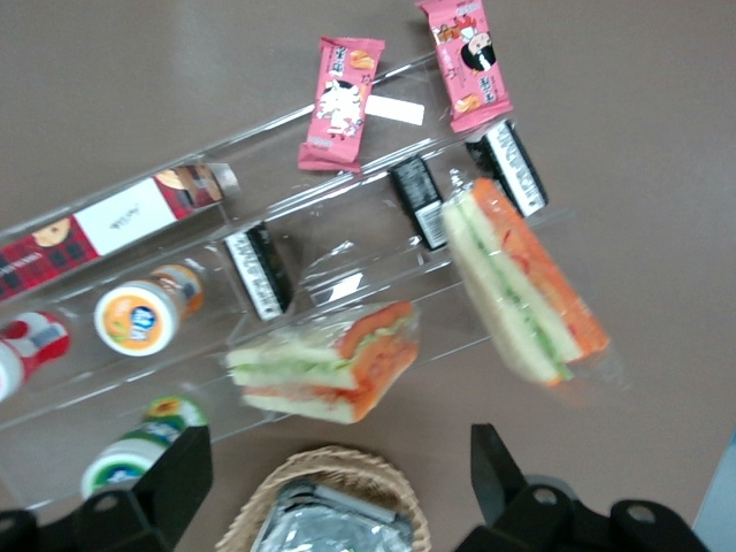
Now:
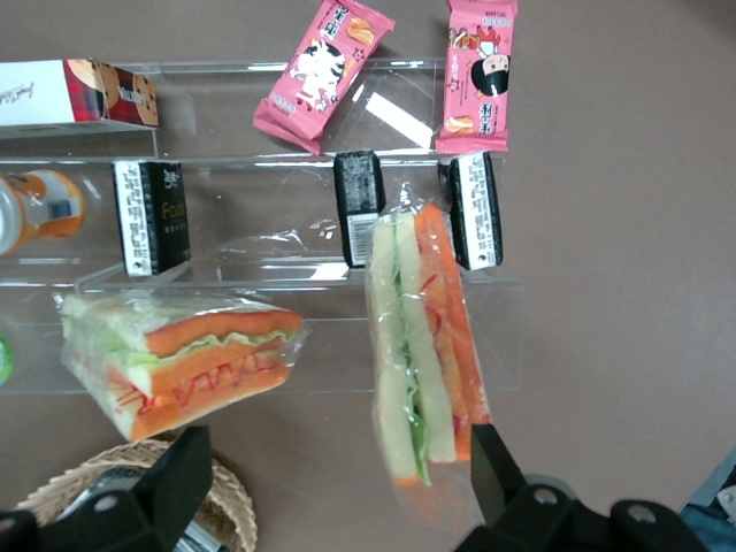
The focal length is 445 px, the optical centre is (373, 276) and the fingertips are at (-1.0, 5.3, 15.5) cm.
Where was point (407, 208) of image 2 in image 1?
[461, 188]
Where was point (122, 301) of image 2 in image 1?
[282, 338]
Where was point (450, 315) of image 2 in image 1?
[533, 256]
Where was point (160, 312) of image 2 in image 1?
[321, 333]
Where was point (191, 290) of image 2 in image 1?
[316, 314]
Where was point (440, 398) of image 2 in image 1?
[552, 317]
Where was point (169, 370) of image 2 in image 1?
[358, 366]
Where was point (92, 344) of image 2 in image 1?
[279, 376]
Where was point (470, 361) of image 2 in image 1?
[562, 283]
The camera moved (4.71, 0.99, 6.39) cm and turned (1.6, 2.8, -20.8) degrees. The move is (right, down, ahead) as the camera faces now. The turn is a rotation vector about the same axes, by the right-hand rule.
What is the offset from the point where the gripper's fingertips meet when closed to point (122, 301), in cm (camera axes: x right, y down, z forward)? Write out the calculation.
In image 1: (282, 338)
Lens distortion: small
Without the rotation = (282, 338) rotated by (-1.6, -2.8, 20.8) degrees = (241, 310)
Shift in x = 241 - 122 = 119 px
Pixels from centre = 241 - 373 = -132 px
Depth = (focal length * move right - pixels from centre * move ahead) / shift = (445 * 4.71 - (-132) * 6.39) / 119 = (2095.95 - (-843.48)) / 119 = 2939.43 / 119 = 24.7 cm
Right of the camera: about -14.1 cm
Down from the camera: about 1.4 cm
Offset = (right, down, depth) - fingertips = (-14.1, 1.4, 24.7) - (-1.0, 5.3, 15.5) = (-13.1, -3.9, 9.2) cm
Would closing now pinch that exact spot? no
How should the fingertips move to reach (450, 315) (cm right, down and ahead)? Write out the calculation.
In image 1: (533, 256)
Lens distortion: small
Without the rotation = (533, 256) rotated by (-1.6, -2.8, 20.8) degrees = (504, 322)
Shift in x = 504 - 450 = 54 px
Pixels from centre = 504 - 373 = 131 px
Depth = (focal length * move right - pixels from centre * move ahead) / shift = (445 * 4.71 - 131 * 6.39) / 54 = (2095.95 - 837.09) / 54 = 1258.86 / 54 = 23.3 cm
Right of the camera = (x - centre x) * depth / focal length = (450 - 373) * 23.3 / 445 = 4.0 cm
Down from the camera = (y - centre y) * depth / focal length = (315 - 276) * 23.3 / 445 = 2.0 cm
Offset = (right, down, depth) - fingertips = (4.0, 2.0, 23.3) - (-1.0, 5.3, 15.5) = (5.0, -3.3, 7.8) cm
Would closing now pinch that exact spot? no
